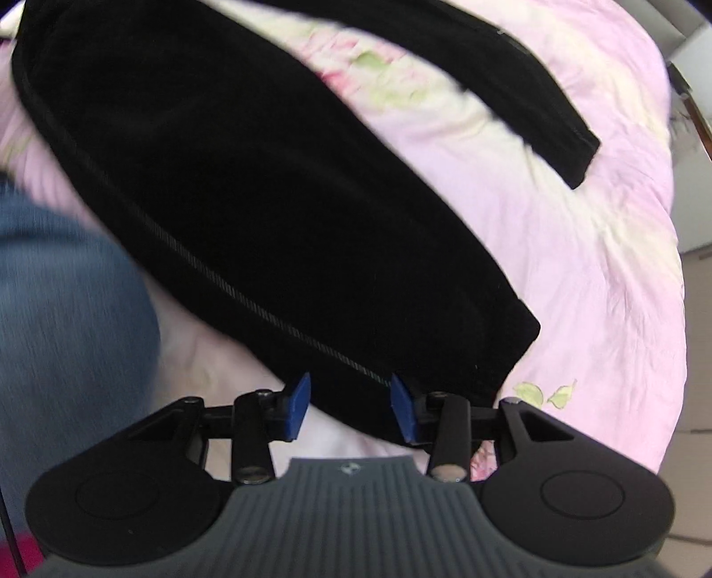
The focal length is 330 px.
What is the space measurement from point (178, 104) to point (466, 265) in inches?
11.34

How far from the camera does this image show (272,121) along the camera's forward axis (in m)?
0.24

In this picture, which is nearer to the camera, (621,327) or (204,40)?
(204,40)

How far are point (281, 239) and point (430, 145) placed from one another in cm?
17.2

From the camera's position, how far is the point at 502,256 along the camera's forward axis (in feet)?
0.93

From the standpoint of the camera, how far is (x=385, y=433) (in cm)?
22.3

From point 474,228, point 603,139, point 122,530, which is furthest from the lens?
point 603,139

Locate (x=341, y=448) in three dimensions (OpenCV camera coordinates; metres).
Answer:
(-0.009, 0.103, 0.215)

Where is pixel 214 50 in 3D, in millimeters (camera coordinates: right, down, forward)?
(-134, -240, 233)

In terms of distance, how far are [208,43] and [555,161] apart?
422mm

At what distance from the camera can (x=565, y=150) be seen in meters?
0.34

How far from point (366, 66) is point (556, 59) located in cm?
37.8

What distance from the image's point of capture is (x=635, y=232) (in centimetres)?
33.2

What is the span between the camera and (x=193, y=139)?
22.6 centimetres

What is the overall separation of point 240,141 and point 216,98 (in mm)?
55

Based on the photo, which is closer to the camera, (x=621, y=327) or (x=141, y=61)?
(x=141, y=61)

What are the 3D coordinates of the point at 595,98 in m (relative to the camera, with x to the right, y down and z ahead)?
(0.444, -0.371, 0.403)

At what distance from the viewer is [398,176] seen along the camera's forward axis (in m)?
0.26

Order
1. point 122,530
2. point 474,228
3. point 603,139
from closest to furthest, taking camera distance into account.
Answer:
point 122,530, point 474,228, point 603,139

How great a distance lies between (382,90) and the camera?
285 mm

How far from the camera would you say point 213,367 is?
0.671 feet

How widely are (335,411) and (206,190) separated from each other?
18.8 cm
